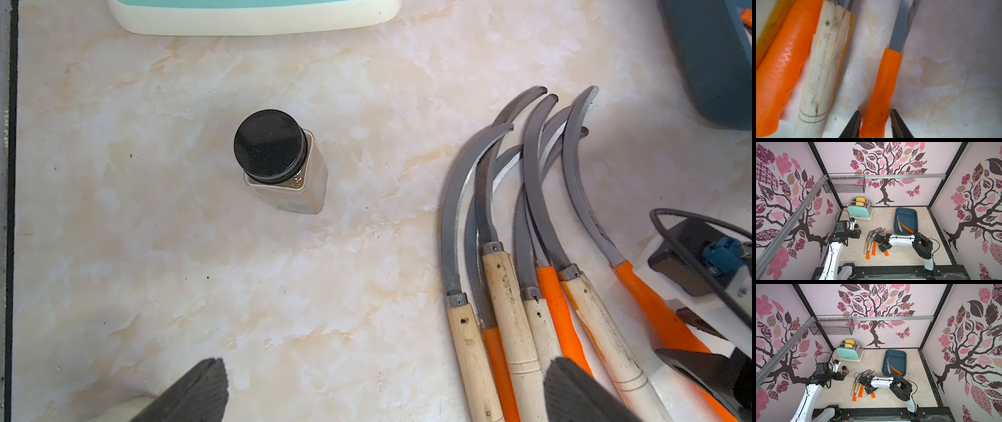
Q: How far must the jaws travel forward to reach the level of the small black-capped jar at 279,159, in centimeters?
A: about 12.9 centimetres
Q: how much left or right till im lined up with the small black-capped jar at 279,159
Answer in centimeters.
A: left 6.1 centimetres
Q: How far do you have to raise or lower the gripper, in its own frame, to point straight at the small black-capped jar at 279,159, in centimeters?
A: up 0.9 centimetres
